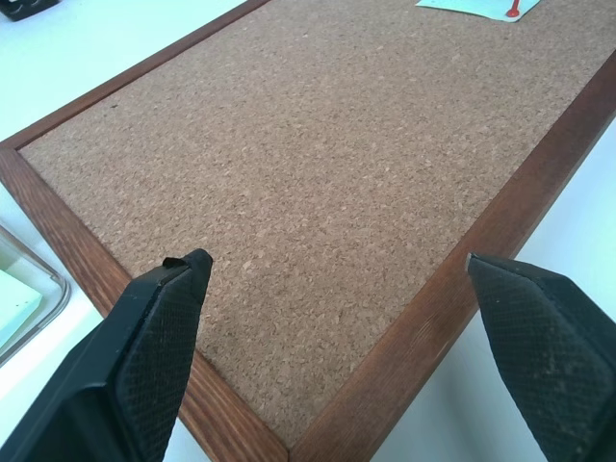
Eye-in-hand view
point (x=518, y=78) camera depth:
20.3 cm
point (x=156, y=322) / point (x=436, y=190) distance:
13.1 cm
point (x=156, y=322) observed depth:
7.0 cm
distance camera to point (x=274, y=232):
16.5 cm
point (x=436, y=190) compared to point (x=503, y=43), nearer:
Point (x=436, y=190)
